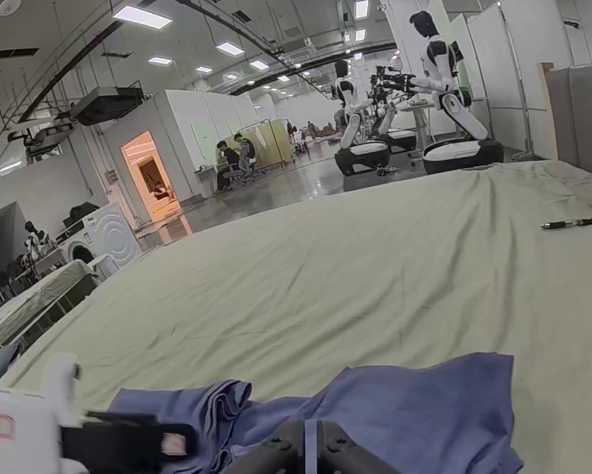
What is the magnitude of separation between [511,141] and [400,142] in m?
1.92

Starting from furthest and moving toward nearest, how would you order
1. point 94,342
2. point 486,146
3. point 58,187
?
point 58,187 > point 486,146 > point 94,342

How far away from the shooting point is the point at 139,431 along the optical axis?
6.87 inches

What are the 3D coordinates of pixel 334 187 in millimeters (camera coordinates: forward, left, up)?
(3791, -490, 644)

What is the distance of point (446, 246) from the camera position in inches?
18.96

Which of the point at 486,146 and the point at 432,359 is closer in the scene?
the point at 432,359

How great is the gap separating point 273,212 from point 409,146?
4.26 metres

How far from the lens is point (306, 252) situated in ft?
2.14

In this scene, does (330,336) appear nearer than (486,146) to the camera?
Yes

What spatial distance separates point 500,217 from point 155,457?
68.1cm

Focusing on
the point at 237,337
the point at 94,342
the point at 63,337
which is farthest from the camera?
the point at 63,337

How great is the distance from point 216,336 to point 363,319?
0.23 m

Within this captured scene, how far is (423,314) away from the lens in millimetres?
338

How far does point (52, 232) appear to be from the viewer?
5.55 metres

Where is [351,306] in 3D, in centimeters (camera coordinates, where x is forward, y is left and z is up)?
(40.5, -7.8, -9.7)

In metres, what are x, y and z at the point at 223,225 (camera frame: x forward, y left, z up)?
(1.258, 0.308, 0.055)

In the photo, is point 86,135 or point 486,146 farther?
point 86,135

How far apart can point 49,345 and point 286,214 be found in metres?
0.93

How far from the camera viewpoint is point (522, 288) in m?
0.31

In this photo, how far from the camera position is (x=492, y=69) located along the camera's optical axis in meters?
2.84

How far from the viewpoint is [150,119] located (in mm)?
6861

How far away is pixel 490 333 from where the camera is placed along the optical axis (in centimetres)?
27.0

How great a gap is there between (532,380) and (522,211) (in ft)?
1.50
